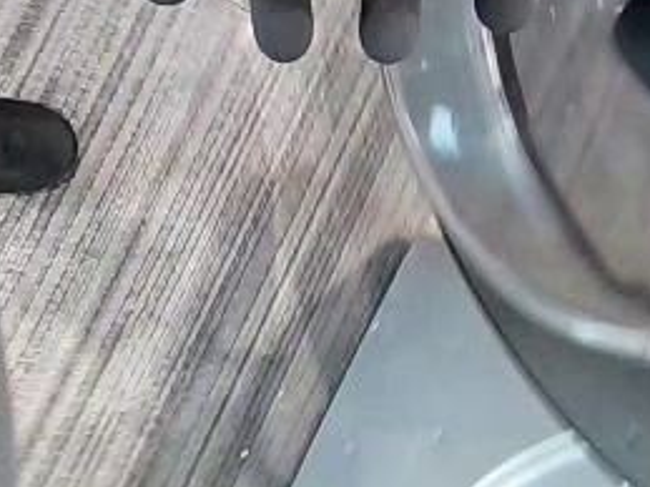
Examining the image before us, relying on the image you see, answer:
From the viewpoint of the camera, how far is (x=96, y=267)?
577 millimetres

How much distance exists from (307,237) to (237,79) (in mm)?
137

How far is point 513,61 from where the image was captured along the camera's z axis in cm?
33.6

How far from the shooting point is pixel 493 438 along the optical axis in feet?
1.525

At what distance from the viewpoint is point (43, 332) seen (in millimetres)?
572

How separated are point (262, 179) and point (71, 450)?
0.240 meters

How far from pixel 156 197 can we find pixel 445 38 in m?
0.312

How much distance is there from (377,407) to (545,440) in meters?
0.154

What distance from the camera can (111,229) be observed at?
57.7 centimetres

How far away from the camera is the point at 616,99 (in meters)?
0.306

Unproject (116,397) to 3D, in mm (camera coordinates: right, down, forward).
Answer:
(-153, 112, 597)

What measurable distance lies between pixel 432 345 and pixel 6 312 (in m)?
0.296

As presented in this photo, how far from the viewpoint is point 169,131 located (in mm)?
580

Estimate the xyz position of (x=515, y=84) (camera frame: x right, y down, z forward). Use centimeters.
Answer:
(8.4, -7.0, 33.8)

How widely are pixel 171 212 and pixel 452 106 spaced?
0.306 metres

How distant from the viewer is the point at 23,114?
1.714 ft

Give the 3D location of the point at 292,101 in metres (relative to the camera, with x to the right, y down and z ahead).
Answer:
(-0.026, -0.112, 0.609)

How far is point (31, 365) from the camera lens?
573mm
